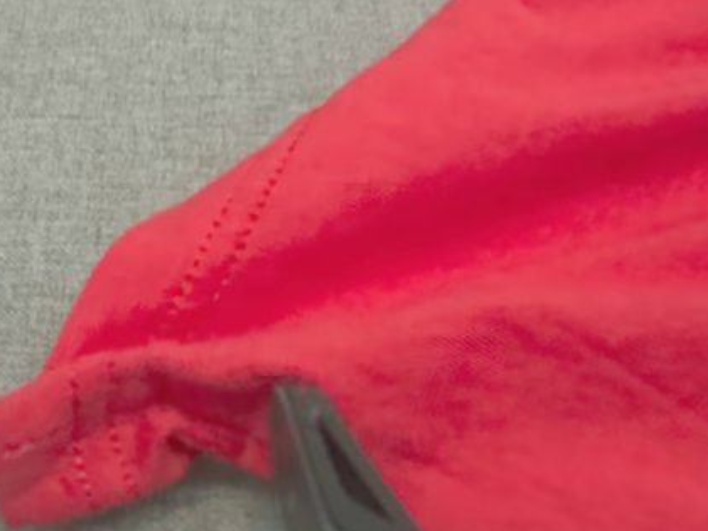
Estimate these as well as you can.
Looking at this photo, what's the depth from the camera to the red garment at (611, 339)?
128 mm

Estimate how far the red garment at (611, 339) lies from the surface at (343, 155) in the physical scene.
46 mm

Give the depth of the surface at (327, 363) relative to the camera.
115 mm

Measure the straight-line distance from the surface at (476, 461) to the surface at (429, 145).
50 mm

